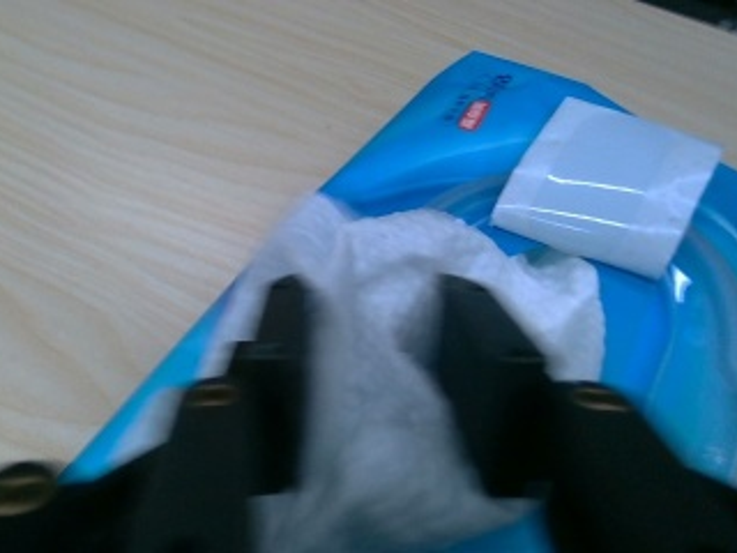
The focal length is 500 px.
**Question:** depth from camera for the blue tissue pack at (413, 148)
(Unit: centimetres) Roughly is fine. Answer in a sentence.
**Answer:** In camera coordinates, the blue tissue pack at (413, 148) has a depth of 14 centimetres.

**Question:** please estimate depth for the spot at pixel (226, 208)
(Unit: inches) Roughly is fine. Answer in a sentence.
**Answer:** The spot at pixel (226, 208) is at a depth of 8 inches.

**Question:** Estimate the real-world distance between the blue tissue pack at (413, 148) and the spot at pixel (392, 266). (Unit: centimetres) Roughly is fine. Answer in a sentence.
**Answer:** distance from the blue tissue pack at (413, 148) to the spot at pixel (392, 266) is roughly 4 centimetres

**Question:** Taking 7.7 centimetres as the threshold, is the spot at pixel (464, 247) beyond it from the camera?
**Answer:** Yep.

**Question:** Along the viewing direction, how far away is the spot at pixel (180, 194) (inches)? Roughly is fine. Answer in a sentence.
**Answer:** From the lens, the spot at pixel (180, 194) is about 8 inches away.

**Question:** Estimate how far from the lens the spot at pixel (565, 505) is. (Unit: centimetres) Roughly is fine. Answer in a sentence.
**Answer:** From the viewpoint of this photo, the spot at pixel (565, 505) is 6 centimetres away.

